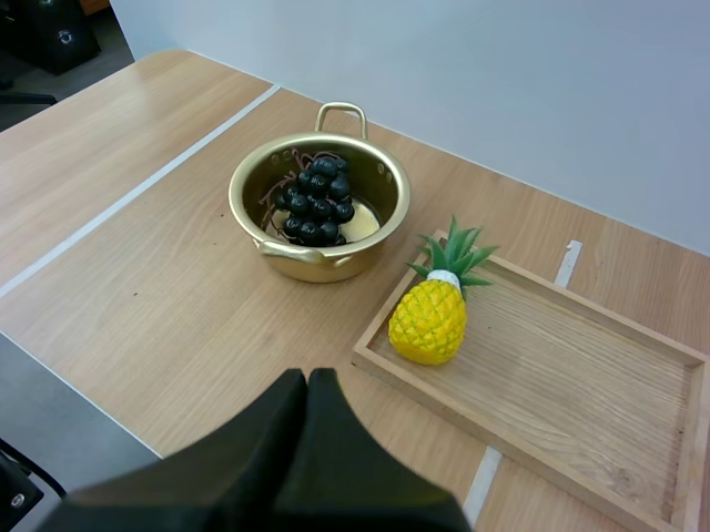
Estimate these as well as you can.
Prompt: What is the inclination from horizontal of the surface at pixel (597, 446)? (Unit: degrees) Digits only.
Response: 0

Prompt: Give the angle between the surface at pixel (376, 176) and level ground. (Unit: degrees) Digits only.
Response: 76

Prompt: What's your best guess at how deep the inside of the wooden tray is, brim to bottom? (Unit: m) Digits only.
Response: 0.015

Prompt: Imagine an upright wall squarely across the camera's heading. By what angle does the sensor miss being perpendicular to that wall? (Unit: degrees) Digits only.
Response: 37

